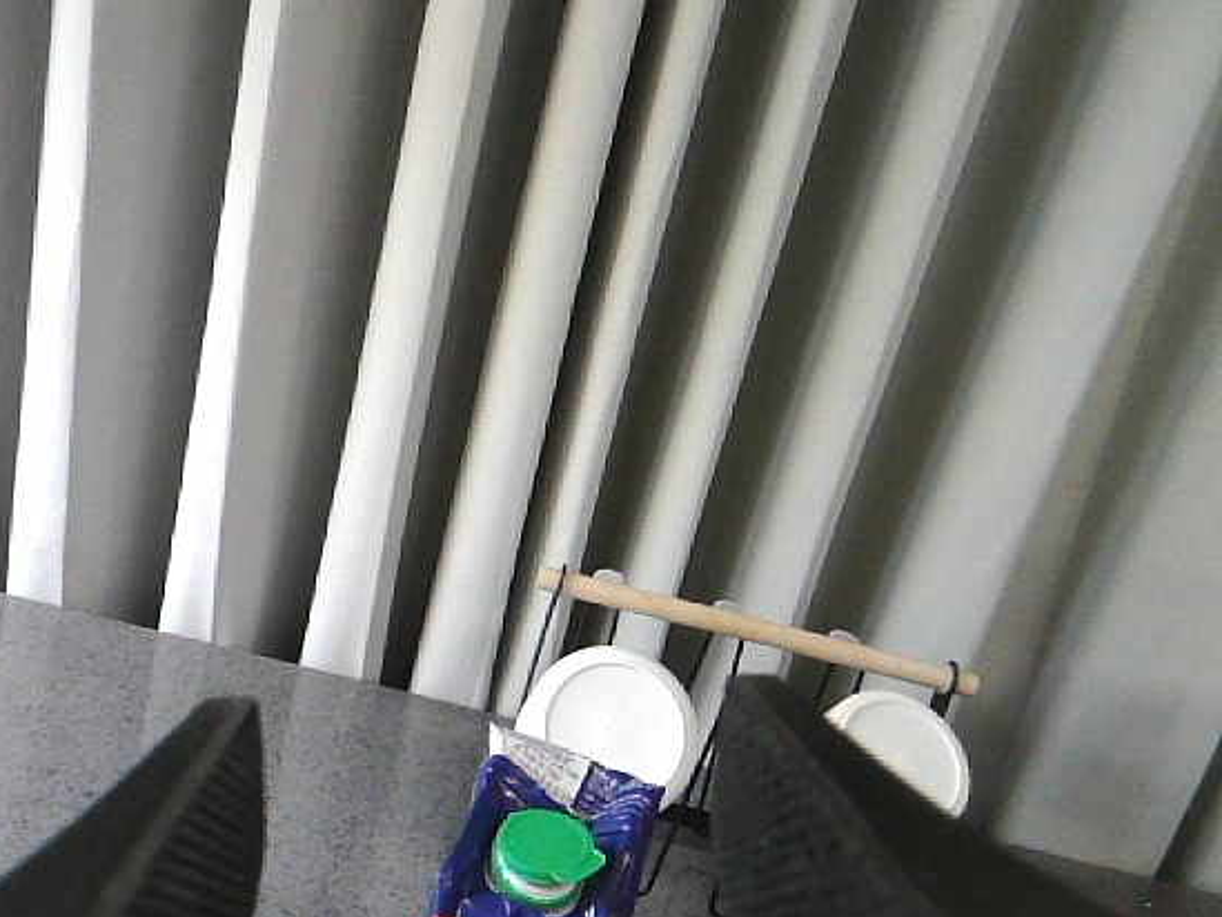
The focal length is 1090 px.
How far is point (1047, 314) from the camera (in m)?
0.691
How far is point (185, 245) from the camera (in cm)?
76.1
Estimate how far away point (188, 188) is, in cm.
74.6
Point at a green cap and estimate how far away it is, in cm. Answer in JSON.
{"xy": [541, 855], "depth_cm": 34.1}
